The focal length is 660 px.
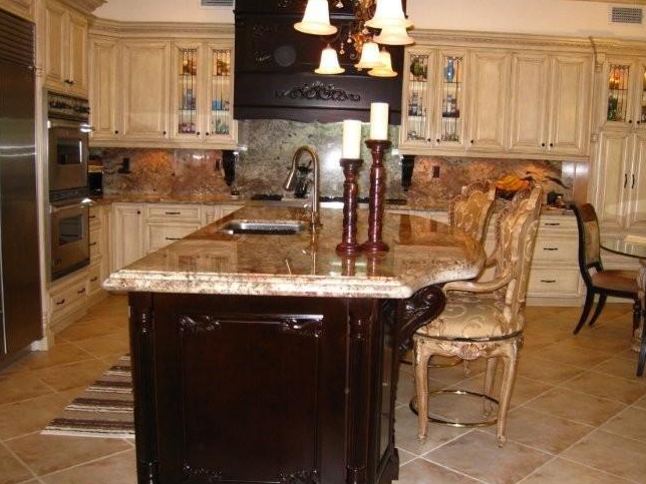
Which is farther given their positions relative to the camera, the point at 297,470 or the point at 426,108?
the point at 426,108

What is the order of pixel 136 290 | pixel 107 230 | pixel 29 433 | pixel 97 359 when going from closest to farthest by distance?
pixel 136 290 → pixel 29 433 → pixel 97 359 → pixel 107 230

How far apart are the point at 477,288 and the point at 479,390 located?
1.19m

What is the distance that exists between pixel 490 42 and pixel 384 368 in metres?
4.35

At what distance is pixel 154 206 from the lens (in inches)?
230

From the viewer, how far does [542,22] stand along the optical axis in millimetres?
6015

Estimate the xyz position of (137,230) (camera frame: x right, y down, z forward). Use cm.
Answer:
(-161, -10, 586)

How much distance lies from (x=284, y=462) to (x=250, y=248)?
0.79m

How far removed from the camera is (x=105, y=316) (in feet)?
17.2

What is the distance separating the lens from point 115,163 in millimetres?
6356

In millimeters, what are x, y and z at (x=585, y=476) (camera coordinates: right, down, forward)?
(1103, 987, 2741)

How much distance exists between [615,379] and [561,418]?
85 cm

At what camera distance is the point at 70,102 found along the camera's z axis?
4.63 meters

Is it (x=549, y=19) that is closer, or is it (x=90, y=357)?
(x=90, y=357)

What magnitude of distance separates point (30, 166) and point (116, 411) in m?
1.67

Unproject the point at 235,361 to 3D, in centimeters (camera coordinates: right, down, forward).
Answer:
(-28, 38, 215)

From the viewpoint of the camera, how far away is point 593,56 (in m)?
5.85

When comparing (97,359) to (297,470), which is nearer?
(297,470)

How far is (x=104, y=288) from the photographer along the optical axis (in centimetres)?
200

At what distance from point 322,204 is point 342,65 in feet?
4.01

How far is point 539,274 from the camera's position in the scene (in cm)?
586

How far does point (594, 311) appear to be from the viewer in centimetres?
572

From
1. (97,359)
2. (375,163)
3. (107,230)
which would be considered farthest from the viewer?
(107,230)
